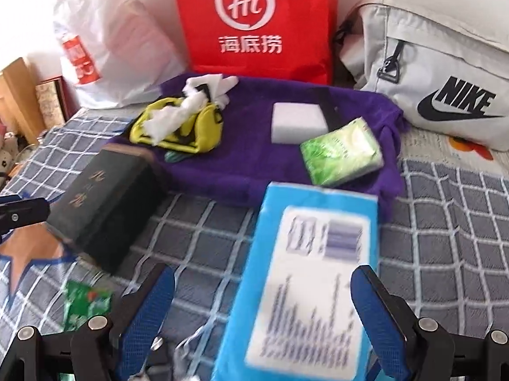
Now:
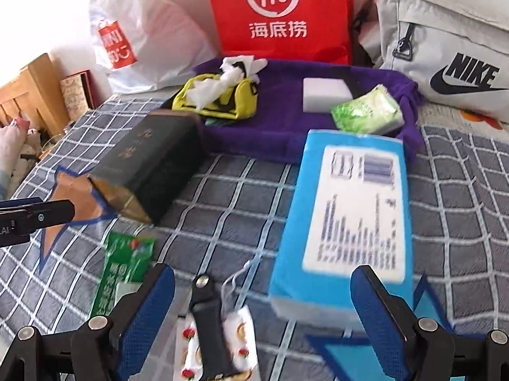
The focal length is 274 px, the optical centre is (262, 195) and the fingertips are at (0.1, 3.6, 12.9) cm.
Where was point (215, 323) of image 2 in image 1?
out of view
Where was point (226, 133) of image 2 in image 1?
[184, 173]
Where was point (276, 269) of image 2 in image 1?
[221, 352]
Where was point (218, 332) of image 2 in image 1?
out of view
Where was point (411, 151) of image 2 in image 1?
[387, 207]
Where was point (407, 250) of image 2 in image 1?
[362, 345]
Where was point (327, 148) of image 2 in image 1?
[287, 210]
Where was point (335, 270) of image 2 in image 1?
[279, 368]
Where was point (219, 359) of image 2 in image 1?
out of view
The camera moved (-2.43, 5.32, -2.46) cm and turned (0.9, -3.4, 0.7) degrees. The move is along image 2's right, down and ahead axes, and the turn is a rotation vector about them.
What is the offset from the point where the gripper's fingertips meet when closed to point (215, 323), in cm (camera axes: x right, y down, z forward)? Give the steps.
In image 1: out of view, so can't triangulate
Estimated depth ~ 18.4 cm
Right of the camera ~ -3.5 cm
Down from the camera ~ 9.4 cm
Offset = (right, down, depth) - fingertips = (-3.5, 9.4, 18.4) - (0.1, 3.6, 12.9) = (-3.6, 5.8, 5.5) cm
Between the fingers? no
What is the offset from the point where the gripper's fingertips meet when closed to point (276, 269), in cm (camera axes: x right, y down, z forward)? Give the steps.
In image 1: (221, 352)
Lens distortion: too large to triangulate
Estimated depth ~ 16.2 cm
Right of the camera = (x - centre x) * depth / focal length = (276 - 262) * 16.2 / 274 = 0.8 cm
Down from the camera = (y - centre y) * depth / focal length = (269 - 195) * 16.2 / 274 = 4.4 cm
Offset = (right, down, depth) - fingertips = (0.8, 4.4, 16.2) - (0.1, 3.6, 12.9) = (0.7, 0.8, 3.3) cm
Between the fingers? no
